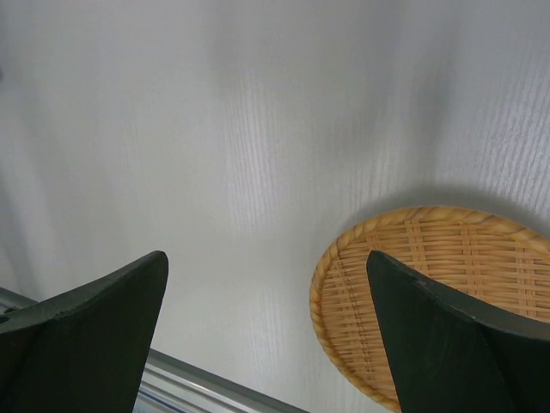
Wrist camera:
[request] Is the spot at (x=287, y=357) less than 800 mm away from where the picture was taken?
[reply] Yes
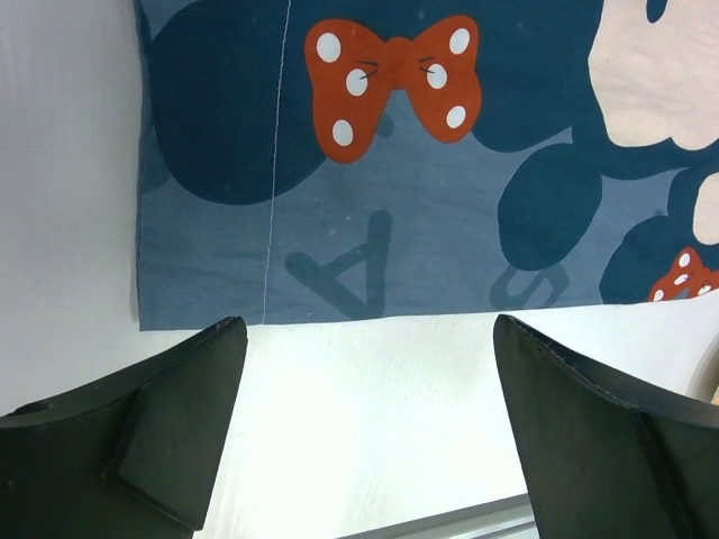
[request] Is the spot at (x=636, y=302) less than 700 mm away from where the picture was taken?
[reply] Yes
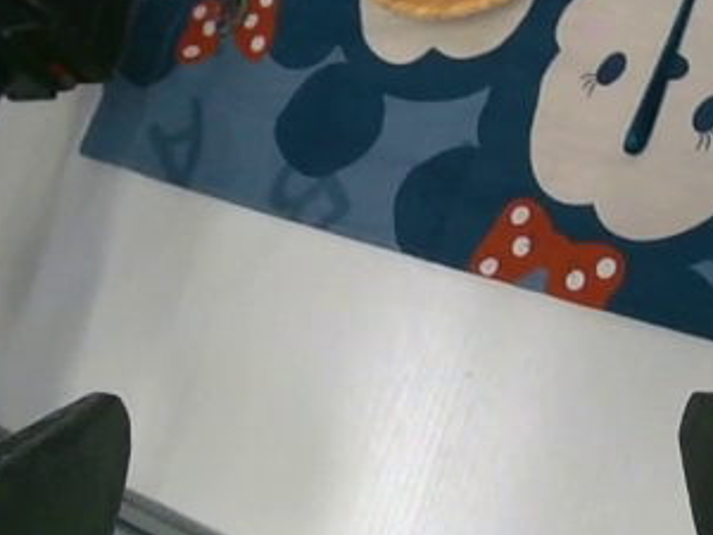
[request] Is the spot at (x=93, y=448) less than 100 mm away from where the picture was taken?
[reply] No
